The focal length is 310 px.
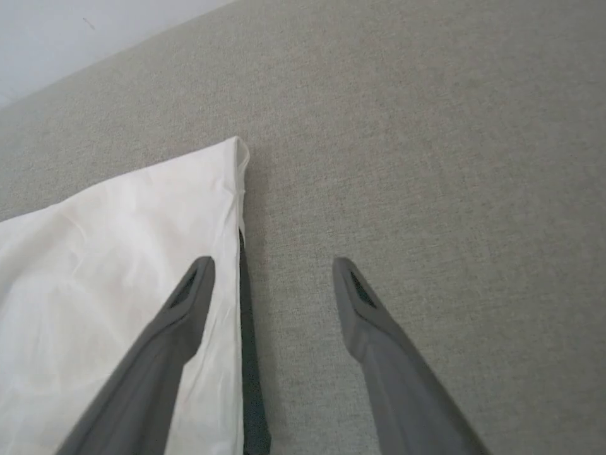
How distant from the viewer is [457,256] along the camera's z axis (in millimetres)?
174

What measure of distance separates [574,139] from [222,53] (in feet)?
0.923

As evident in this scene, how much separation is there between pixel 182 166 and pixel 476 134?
0.644 ft

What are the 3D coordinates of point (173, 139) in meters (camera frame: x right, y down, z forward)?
(-0.110, -0.075, 0.255)

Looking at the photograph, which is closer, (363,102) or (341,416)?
(341,416)

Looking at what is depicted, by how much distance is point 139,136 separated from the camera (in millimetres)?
268

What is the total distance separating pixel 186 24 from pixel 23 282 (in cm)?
31.6

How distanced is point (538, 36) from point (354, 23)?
135 millimetres

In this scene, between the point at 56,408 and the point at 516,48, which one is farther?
the point at 516,48

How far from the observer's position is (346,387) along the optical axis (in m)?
0.164

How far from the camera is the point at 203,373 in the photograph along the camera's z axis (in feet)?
0.536

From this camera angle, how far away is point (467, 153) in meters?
0.195

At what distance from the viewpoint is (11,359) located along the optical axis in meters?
0.197

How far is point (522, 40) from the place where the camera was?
224mm

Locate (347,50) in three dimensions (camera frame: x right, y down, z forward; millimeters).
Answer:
(36, -143, 254)

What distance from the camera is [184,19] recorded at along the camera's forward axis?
0.464 meters

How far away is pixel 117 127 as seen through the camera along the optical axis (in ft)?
0.922

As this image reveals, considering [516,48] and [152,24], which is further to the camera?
[152,24]

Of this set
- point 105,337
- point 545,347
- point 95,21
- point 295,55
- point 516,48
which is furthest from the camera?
point 95,21

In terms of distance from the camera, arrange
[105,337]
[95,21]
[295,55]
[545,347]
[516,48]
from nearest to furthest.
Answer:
[545,347] < [105,337] < [516,48] < [295,55] < [95,21]

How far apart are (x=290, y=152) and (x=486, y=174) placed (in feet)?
0.401

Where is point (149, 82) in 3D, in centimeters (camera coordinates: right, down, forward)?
(-15.7, -14.8, 30.2)

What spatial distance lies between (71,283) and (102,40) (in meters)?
0.465
